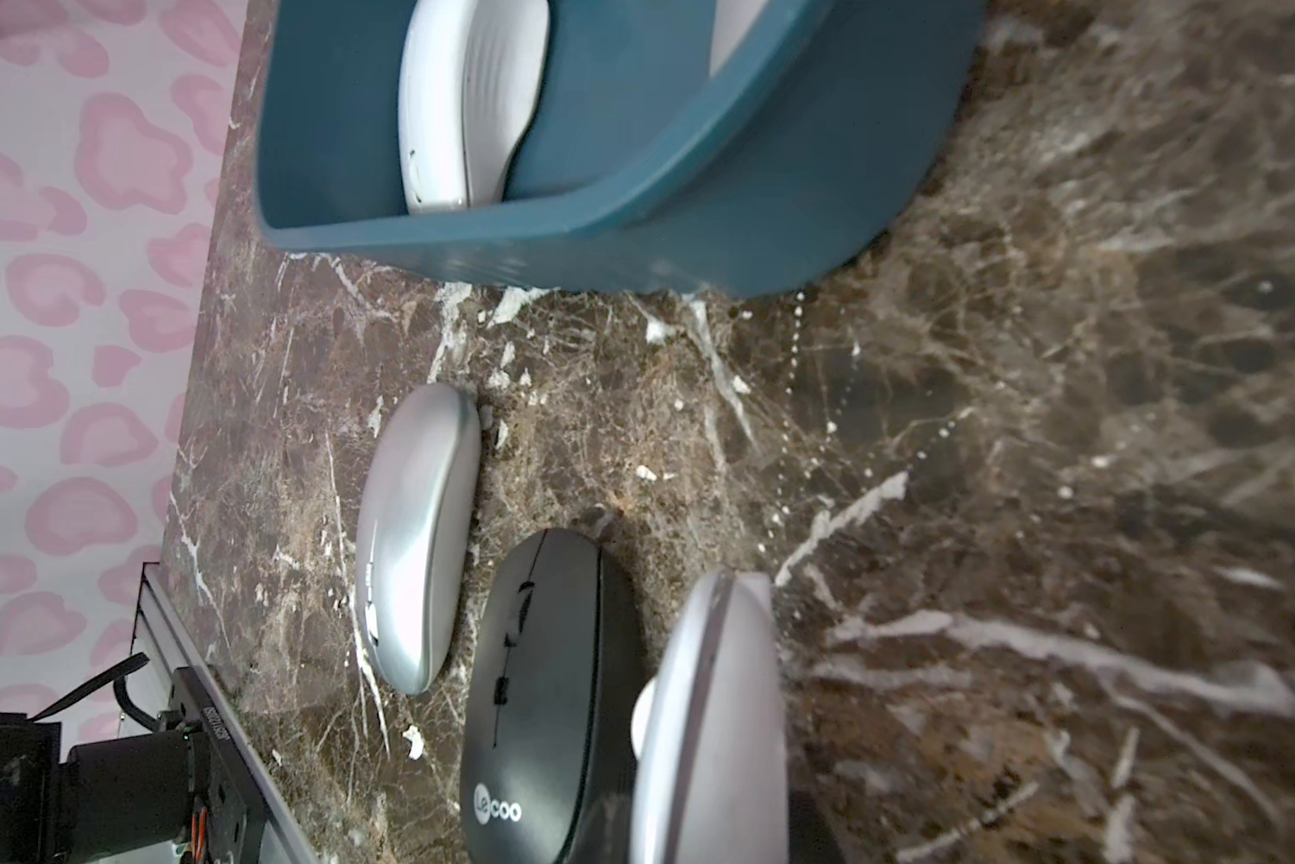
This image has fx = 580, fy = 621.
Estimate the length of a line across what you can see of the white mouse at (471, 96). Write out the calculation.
Real size ≈ 5.3 cm
Edge pixels: (398, 89), (536, 103)
Size in pixels = √((536 − 398)² + (103 − 89)²) = 139 px
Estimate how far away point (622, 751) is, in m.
0.146
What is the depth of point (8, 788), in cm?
29.1
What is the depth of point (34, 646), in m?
0.539
